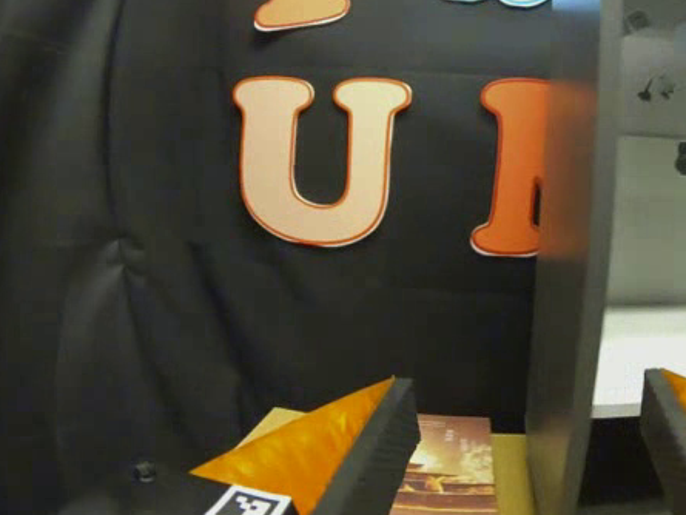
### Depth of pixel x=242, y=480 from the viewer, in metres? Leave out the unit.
0.106

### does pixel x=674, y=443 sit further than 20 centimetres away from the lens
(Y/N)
N

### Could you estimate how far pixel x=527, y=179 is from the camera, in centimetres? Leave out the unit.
67.6

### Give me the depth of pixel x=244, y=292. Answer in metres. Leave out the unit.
0.915

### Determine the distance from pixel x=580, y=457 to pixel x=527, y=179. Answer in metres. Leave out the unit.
0.484

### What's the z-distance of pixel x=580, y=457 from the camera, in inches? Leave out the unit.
12.7

